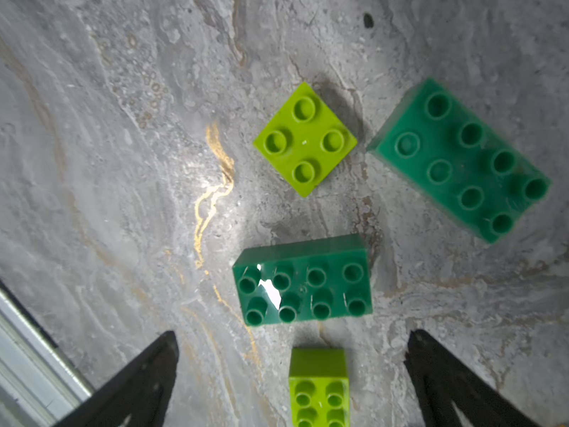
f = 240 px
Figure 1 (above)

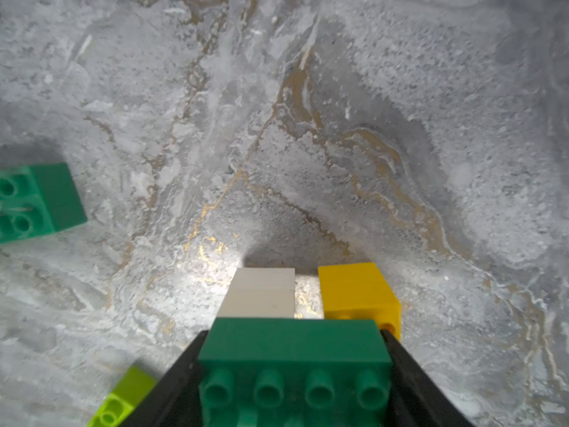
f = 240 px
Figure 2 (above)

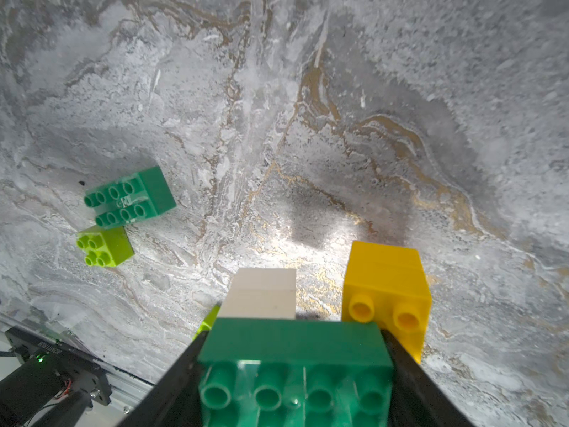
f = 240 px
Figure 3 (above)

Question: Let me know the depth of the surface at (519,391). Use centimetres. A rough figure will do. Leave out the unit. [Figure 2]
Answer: 14

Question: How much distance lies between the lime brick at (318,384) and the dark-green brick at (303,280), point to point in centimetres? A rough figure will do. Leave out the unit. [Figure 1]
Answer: 6

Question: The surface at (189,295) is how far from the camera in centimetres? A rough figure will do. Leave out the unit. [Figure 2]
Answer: 14

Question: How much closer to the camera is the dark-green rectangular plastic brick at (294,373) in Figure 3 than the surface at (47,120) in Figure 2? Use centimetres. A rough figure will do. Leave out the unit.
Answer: 4

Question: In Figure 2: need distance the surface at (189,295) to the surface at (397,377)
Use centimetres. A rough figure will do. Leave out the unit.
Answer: 11

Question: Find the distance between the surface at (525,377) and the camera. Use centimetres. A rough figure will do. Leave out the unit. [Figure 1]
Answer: 13

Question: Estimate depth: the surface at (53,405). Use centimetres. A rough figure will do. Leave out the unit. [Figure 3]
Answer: 37

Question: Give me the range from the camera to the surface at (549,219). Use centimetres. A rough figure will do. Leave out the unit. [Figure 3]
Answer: 11

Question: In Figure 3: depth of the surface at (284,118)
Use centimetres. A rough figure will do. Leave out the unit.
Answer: 14

